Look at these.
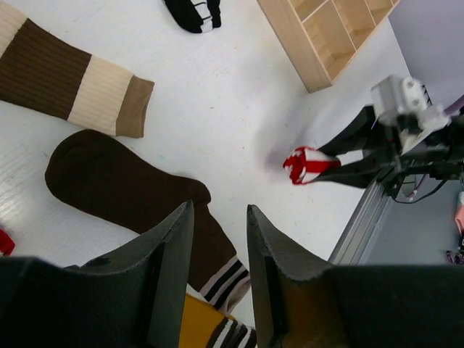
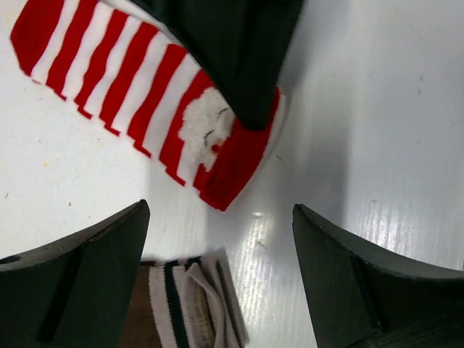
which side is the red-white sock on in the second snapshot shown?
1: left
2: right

1

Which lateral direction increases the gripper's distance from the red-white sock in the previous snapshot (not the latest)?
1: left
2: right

1

